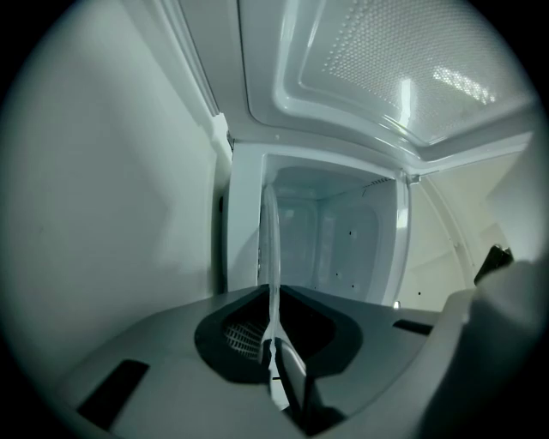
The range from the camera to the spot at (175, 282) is 6.5 centimeters.
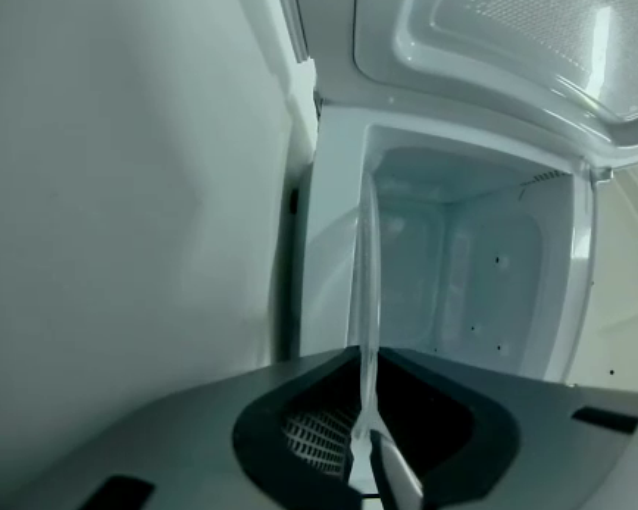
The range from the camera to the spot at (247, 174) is 9.4 centimeters.
